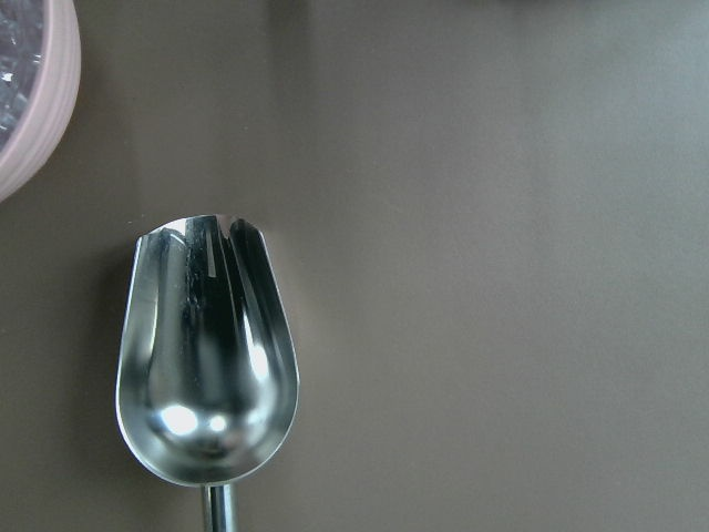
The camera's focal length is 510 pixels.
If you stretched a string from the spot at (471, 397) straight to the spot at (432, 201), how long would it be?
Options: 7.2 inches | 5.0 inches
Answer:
5.0 inches
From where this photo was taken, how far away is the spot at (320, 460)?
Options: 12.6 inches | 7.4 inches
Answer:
12.6 inches
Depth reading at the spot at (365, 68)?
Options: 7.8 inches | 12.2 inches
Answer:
12.2 inches
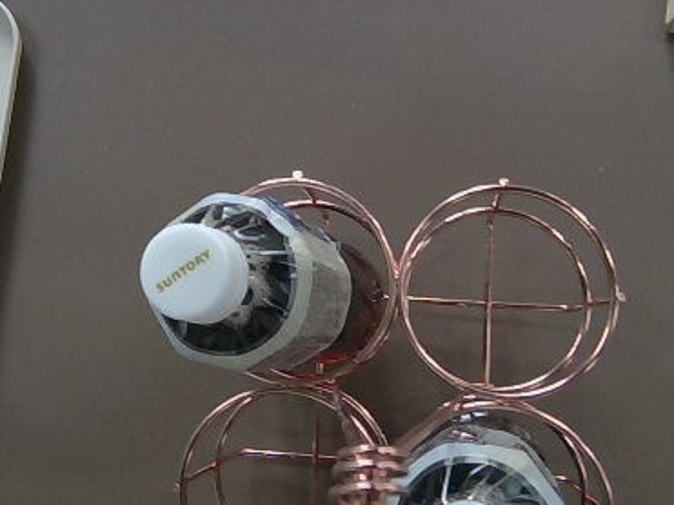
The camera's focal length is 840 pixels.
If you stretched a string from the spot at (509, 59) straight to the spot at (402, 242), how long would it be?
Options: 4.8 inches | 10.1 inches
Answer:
4.8 inches
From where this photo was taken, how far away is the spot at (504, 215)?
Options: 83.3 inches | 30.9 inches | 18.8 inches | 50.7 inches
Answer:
18.8 inches
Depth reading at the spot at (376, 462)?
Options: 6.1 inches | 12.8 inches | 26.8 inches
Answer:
12.8 inches
